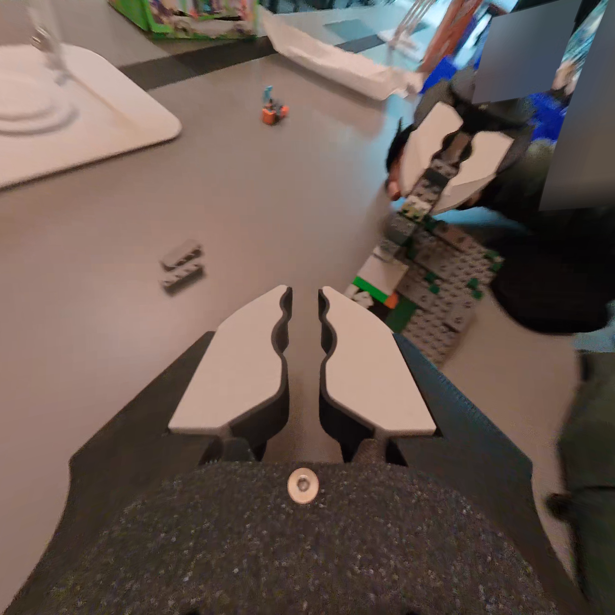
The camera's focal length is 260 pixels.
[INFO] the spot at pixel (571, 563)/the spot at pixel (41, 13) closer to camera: the spot at pixel (571, 563)
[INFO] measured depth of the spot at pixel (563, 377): 27 cm
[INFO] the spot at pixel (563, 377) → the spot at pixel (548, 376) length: 2 cm
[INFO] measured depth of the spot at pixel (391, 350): 9 cm
